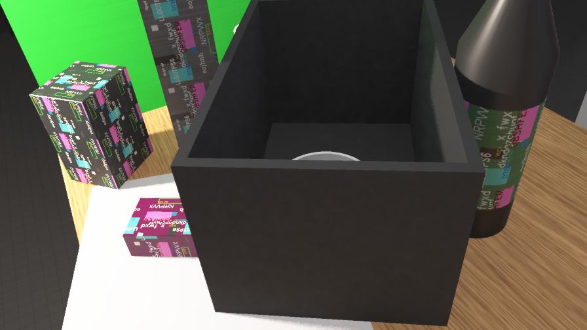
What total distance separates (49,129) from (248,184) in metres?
0.328

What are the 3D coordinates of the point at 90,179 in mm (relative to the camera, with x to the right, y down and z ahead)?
(-243, 17, 562)

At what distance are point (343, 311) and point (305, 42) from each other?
1.031ft

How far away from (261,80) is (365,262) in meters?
0.286

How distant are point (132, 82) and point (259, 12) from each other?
487 millimetres

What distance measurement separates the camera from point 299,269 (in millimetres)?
366

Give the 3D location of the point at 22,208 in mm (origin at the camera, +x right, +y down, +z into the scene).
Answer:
(-1069, 172, 1856)

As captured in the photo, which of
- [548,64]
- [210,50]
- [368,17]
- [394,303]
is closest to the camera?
[548,64]

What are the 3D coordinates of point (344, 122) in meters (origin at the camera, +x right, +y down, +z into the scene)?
(0.068, -0.056, 0.624)

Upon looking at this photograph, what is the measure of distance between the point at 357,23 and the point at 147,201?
30.4 centimetres

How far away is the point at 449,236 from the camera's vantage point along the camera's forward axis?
324 mm

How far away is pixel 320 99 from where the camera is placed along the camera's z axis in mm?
606

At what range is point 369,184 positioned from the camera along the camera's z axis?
0.990ft

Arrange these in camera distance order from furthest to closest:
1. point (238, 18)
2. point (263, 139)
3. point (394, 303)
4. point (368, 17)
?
point (238, 18), point (263, 139), point (368, 17), point (394, 303)

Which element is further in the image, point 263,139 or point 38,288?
point 38,288

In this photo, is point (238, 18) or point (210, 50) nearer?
point (210, 50)

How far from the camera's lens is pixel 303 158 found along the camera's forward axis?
43.7 cm

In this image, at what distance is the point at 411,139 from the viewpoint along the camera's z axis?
0.588 metres

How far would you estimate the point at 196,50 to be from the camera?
1.388 feet

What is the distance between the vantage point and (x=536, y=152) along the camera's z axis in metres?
0.559

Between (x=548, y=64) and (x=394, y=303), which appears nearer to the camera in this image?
(x=548, y=64)

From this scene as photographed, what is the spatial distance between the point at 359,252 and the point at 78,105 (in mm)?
328

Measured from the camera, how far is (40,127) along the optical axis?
2.305 metres
